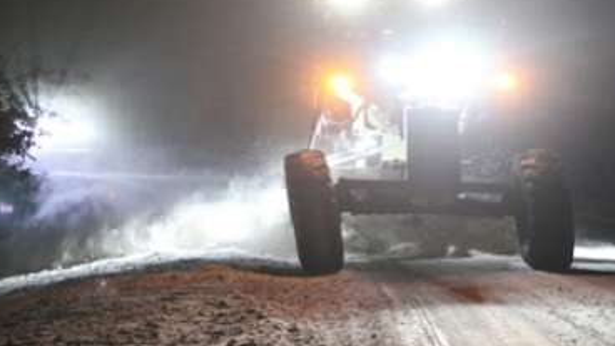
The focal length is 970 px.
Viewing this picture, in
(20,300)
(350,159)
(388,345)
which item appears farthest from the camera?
(350,159)

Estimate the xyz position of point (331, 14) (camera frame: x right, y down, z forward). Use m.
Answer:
(0.34, -2.29, 13.94)

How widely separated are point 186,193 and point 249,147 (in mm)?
8853

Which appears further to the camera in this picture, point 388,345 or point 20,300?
point 20,300

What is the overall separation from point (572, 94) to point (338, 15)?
31611 mm

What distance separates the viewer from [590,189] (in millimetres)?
42113

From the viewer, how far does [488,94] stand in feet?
45.1

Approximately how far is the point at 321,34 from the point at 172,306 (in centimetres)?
626

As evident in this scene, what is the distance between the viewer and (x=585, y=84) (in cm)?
4294

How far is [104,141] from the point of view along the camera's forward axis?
7210cm

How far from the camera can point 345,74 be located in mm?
14612

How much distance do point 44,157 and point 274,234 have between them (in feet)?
119

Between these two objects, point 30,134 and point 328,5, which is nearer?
point 328,5

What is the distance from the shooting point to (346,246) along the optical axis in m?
19.1

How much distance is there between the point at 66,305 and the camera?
9960mm

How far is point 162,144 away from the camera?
7054 cm

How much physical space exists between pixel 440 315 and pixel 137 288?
142 inches

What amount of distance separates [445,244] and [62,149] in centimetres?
4790

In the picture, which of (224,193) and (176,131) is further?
(176,131)

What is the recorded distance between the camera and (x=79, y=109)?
6970 centimetres

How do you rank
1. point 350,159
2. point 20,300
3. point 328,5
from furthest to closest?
point 350,159
point 328,5
point 20,300

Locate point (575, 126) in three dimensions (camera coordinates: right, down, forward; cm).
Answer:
(1168, -208, 4349)

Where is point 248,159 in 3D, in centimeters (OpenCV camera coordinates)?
(-222, -50, 3607)
